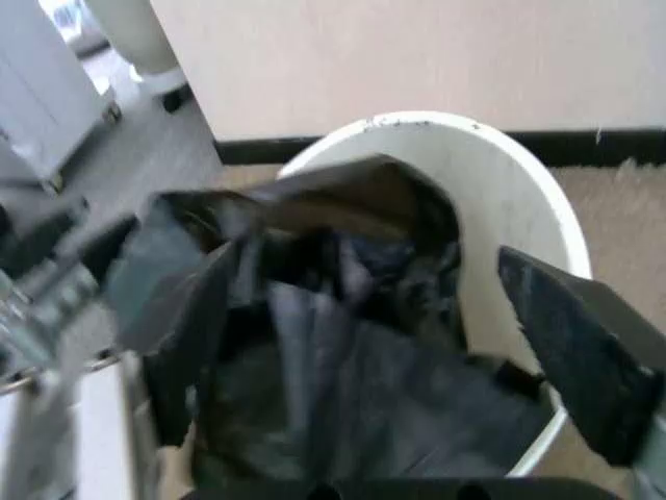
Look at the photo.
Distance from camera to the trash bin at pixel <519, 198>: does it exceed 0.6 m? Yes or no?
no
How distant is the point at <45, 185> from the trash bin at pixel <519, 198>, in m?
1.326 m
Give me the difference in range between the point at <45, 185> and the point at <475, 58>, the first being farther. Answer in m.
0.549 m
